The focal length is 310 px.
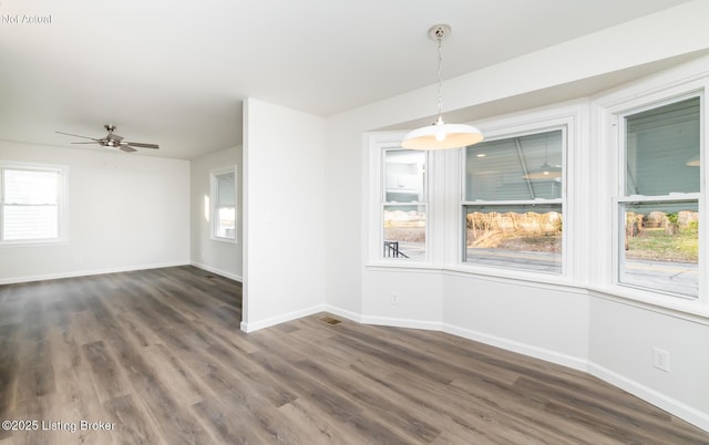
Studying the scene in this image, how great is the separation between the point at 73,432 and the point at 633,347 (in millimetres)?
3842

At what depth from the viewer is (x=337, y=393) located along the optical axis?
7.66ft

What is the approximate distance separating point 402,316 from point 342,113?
2638 mm

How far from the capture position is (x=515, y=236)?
3195mm

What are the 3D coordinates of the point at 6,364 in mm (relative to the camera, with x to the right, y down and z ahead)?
(-3051, 1247, 2734)

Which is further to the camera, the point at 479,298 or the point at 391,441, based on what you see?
the point at 479,298

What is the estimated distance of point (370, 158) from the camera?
3.81 metres

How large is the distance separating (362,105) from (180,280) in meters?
4.86

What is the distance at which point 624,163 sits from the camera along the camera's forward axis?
250cm

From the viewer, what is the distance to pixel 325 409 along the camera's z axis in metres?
2.15

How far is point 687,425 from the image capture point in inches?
77.9

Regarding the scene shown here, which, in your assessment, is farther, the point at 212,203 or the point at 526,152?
the point at 212,203

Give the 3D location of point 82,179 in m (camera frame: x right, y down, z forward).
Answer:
(-5.47, -0.86, 6.28)

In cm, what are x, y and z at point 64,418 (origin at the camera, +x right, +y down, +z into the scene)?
(-190, 129, 204)

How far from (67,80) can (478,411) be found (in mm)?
4568

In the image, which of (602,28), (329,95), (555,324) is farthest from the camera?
(329,95)

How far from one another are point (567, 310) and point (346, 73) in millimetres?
2922

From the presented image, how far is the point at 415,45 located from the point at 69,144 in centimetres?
661

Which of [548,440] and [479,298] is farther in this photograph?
[479,298]

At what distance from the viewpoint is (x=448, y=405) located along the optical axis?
7.16ft

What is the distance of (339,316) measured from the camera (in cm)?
405

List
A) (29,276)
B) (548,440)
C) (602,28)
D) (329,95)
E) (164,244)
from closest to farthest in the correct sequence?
1. (548,440)
2. (602,28)
3. (329,95)
4. (29,276)
5. (164,244)

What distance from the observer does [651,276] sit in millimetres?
2365
